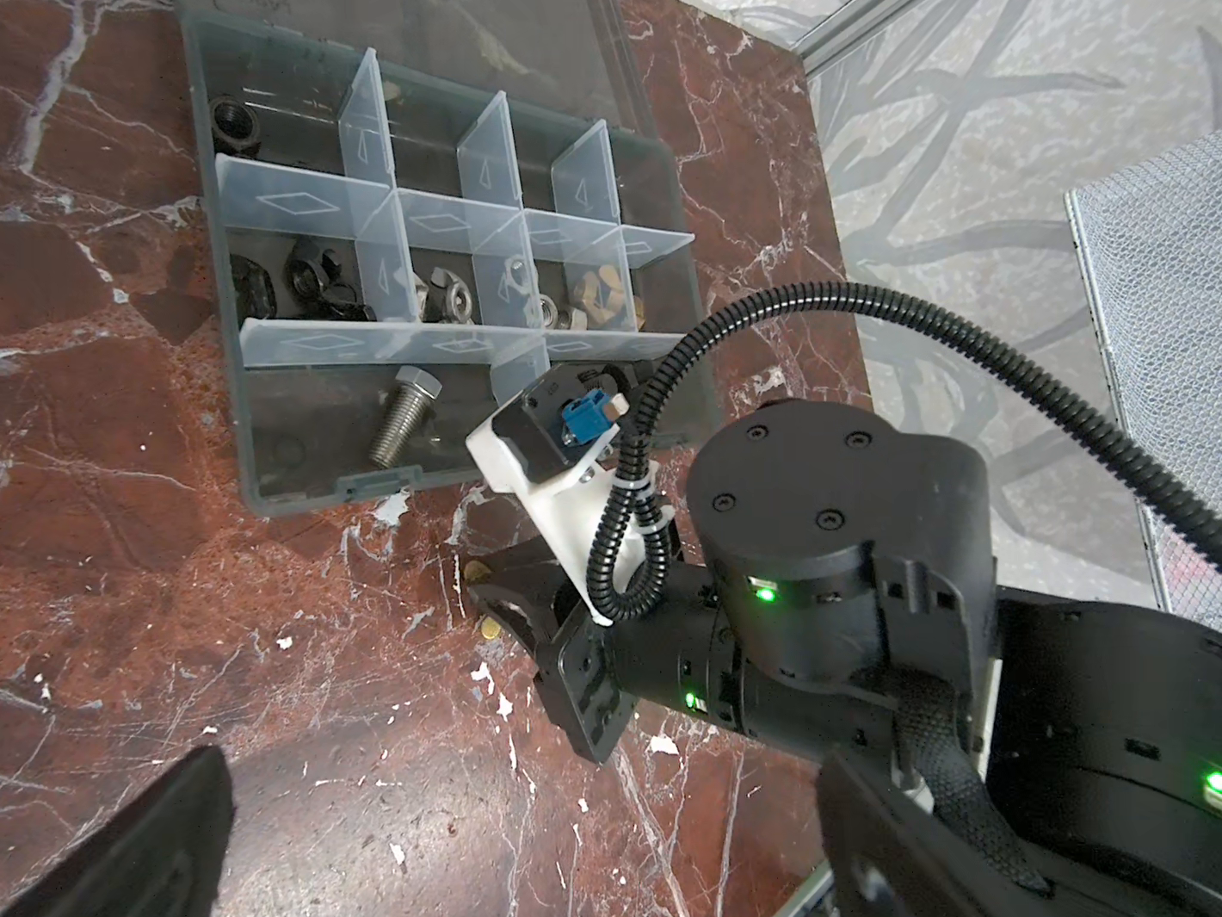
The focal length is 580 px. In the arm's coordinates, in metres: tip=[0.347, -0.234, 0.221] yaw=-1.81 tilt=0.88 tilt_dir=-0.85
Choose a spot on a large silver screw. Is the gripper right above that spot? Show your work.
Large silver screw: at (401, 425)
Spot straight below the gripper: (257, 661)
Error right in the picture ≈ 0.055 m
Error up in the picture ≈ 0.106 m
Picture right, in the arm's axes = (cos(yaw), sin(yaw)) = (cos(-1.81), sin(-1.81)) = (-0.237, -0.972)
Picture up, in the arm's axes = (-sin(yaw), cos(yaw)) = (0.972, -0.237)
Move = error right · picture right + error up · picture up = 0.055 · (-0.237, -0.972) + 0.106 · (0.972, -0.237) = (0.090, -0.079) m
Goal = tip + move = (0.347, -0.234) + (0.090, -0.079) = (0.437, -0.313) m
Length of the move = √(0.090² + (-0.079)²) = 0.120 m
Lined up (within 0.02 m)? 0.120 ≥ 0.02, so no
